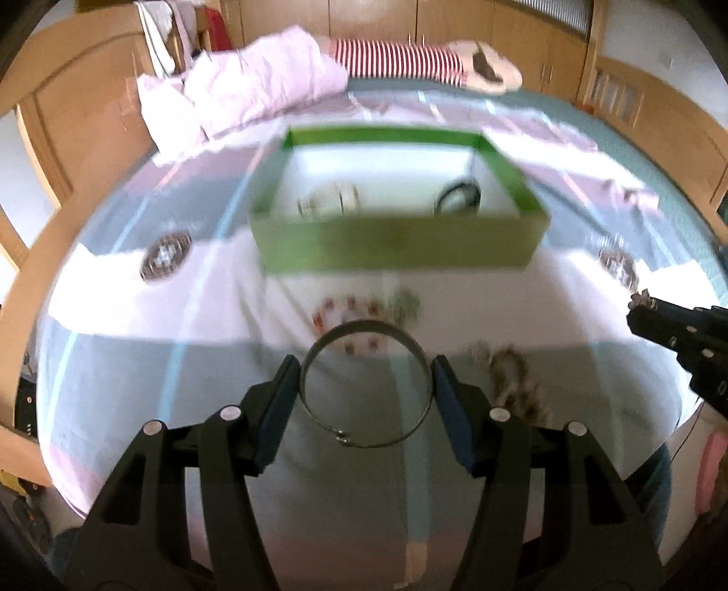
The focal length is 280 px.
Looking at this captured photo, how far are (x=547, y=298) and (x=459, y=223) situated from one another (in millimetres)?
131

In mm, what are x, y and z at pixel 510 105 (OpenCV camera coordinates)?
(494, -621, 697)

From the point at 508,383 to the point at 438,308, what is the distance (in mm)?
90

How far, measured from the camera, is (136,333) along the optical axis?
0.725 feet

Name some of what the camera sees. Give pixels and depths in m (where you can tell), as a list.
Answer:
- brown beaded string (512, 378)
- thin metal bangle (365, 384)
- dark ring (458, 197)
- bed cover (137, 355): 0.207 m
- green box (396, 248): 0.243 m

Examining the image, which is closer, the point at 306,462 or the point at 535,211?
the point at 306,462

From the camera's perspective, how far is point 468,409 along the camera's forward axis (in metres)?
0.078

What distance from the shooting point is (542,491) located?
0.140 metres

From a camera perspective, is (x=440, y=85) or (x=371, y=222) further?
(x=440, y=85)

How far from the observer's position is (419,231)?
226mm

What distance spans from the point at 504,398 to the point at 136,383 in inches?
12.94

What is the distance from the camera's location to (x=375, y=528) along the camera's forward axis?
5.40 inches

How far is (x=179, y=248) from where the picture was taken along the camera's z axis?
0.956 feet

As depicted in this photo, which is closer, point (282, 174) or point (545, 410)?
point (545, 410)

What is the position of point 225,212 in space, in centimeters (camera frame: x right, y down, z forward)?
(-18.4, -10.2, 32.9)

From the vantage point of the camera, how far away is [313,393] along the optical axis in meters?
0.198

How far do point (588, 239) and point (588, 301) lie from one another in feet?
0.411

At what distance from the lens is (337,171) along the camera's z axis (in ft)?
1.230
